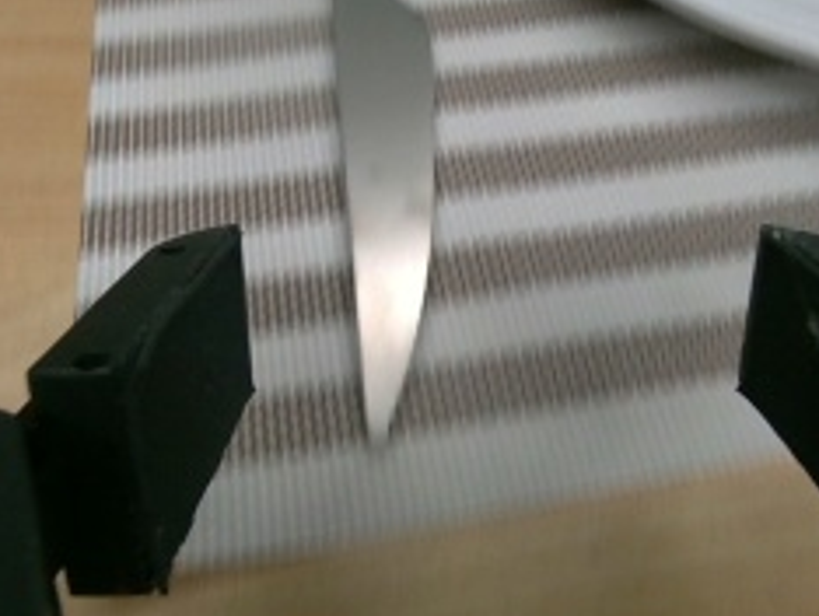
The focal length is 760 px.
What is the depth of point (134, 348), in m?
0.07
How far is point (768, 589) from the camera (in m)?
0.12
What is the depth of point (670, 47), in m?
0.17
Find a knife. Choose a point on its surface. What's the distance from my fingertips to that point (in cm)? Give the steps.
Where the fingertips would meet: pixel (489, 286), depth ≈ 11.4 cm
Knife: pixel (383, 148), depth ≈ 15.6 cm
Forward = object depth - fingertip depth = 15.6 - 11.4 = 4.2 cm
Right of the fingertips ≈ -1.8 cm
Down from the fingertips ≈ -2.5 cm
Total distance = √(forward² + right² + down²) = √(4.2² + (-1.8)² + (-2.5)²) = 5.2 cm
